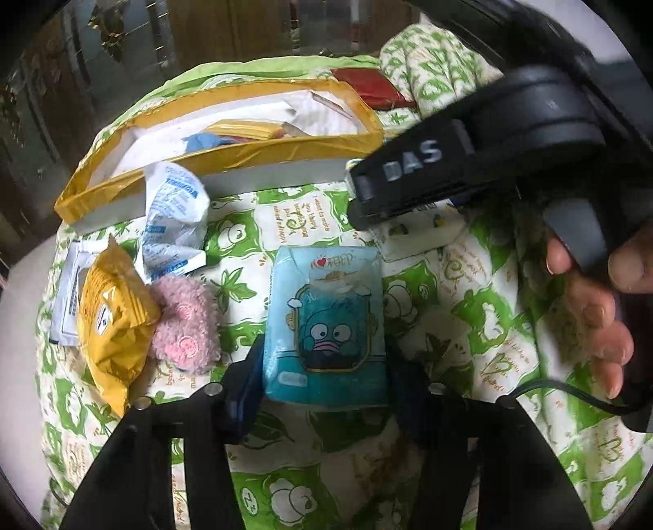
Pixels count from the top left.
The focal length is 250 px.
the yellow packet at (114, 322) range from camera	7.7 cm
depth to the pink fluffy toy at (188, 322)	10.0 cm
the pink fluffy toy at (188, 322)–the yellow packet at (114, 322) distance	3.6 cm
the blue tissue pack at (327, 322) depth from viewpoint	10.0 cm
